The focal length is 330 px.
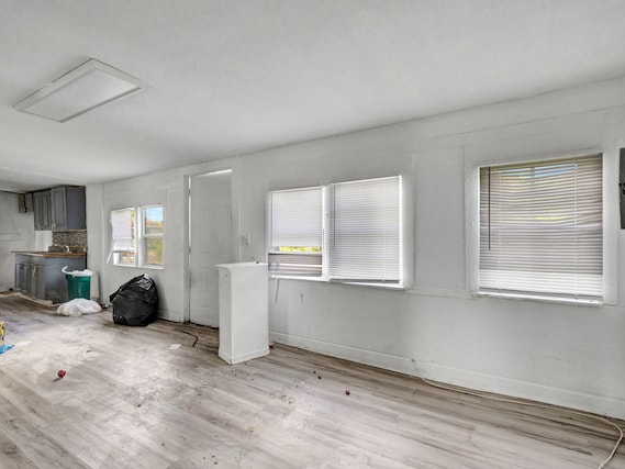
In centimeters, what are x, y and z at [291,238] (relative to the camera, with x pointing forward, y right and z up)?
(417, -27, -6)

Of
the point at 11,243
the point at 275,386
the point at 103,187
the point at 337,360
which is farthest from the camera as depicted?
the point at 11,243

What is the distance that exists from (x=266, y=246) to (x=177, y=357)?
1.68m

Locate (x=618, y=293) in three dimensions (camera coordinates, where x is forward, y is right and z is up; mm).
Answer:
(2550, 2250, -437)

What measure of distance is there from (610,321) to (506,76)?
198 cm

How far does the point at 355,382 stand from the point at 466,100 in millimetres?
2712

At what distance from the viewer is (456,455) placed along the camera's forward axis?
2.14 m

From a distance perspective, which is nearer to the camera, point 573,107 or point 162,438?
point 162,438

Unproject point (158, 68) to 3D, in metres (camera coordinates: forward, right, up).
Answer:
(2.26, -1.07, 1.15)

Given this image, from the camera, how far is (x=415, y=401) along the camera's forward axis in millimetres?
2808

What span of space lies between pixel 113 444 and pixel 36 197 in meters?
8.06

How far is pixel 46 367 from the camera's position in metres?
3.37

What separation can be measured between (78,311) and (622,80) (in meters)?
7.57

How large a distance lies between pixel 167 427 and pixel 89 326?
140 inches

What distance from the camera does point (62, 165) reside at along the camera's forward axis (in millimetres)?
5053

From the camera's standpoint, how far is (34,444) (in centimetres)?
211

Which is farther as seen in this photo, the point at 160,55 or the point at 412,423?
the point at 412,423

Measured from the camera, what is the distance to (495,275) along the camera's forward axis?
301 cm

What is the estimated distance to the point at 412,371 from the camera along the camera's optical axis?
3324mm

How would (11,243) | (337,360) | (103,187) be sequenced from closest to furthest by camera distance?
(337,360)
(103,187)
(11,243)

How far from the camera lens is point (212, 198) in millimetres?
5051

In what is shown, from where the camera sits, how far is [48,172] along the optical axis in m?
5.63
